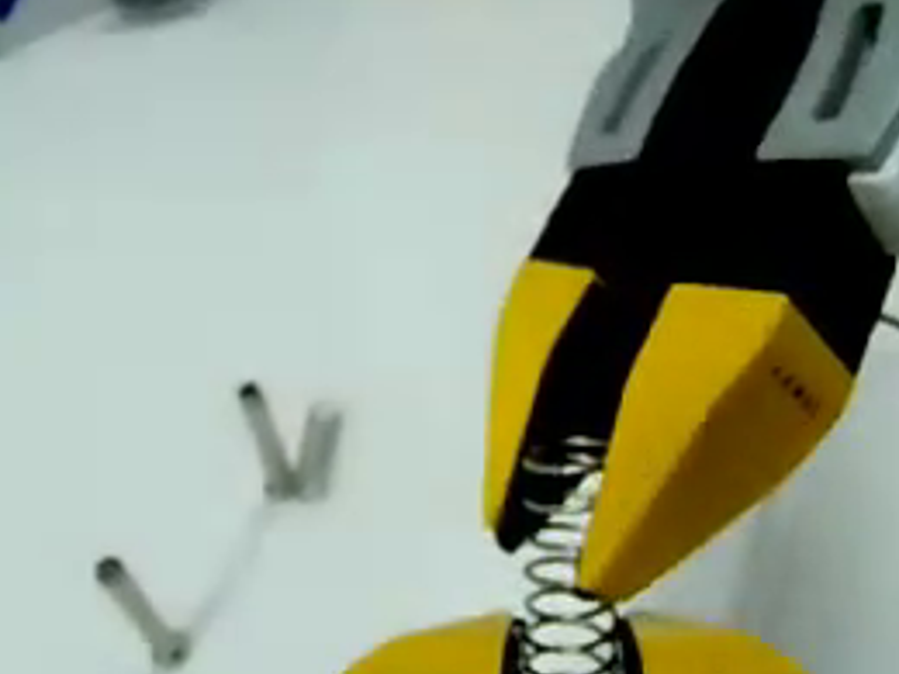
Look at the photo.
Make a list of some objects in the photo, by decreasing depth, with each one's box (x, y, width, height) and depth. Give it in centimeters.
silver metal cylinder: [297, 404, 45, 97]; 31.5 cm
silver metal cylinder: [239, 380, 62, 121]; 28.2 cm
silver metal cylinder: [93, 556, 97, 111]; 21.0 cm

